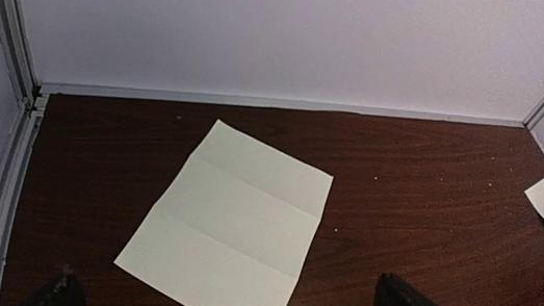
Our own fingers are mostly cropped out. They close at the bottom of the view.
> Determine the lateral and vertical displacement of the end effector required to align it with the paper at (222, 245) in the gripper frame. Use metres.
Go 0.007m left and 0.205m down.
